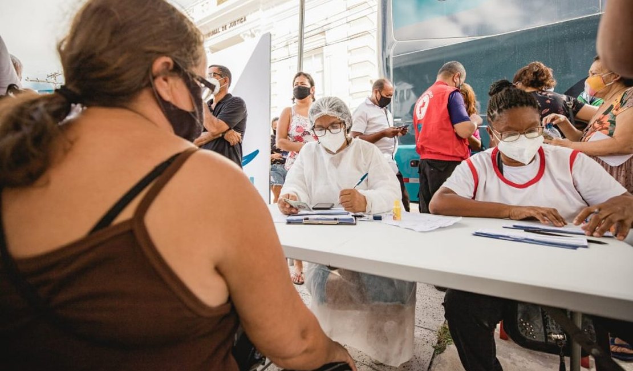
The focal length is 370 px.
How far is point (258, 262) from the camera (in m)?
0.583
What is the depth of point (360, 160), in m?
1.587
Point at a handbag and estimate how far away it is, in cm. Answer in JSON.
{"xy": [552, 333], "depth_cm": 88.8}
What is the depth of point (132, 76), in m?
0.603
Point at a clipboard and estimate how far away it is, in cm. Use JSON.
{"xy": [321, 220], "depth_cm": 119.5}
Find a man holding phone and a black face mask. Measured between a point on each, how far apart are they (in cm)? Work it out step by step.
Man holding phone: pixel (380, 128), depth ≈ 237.8 cm
Black face mask: pixel (183, 116), depth ≈ 68.9 cm
Gap across the image ≈ 70.5 cm
Depth gap = 237.8 - 68.9 = 168.9 cm
Straight-line distance = √(gap across the image² + depth gap²) = √(70.5² + 168.9²) = 183.0 cm
